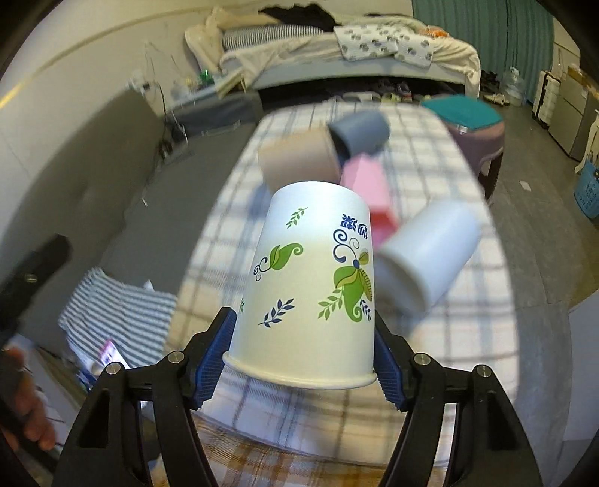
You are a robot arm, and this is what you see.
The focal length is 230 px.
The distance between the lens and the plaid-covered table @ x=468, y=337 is 17 cm.
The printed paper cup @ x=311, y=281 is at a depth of 9 cm.
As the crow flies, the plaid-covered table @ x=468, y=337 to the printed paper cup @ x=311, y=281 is 19 cm.
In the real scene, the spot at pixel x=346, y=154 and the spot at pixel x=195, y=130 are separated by 103 cm, point to point.
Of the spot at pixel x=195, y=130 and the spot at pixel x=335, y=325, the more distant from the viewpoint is the spot at pixel x=195, y=130.
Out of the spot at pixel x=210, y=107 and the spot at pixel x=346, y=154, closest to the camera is the spot at pixel x=346, y=154.
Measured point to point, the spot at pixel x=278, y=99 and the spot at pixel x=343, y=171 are 193 cm apart.
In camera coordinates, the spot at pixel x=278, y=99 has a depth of 171 cm.
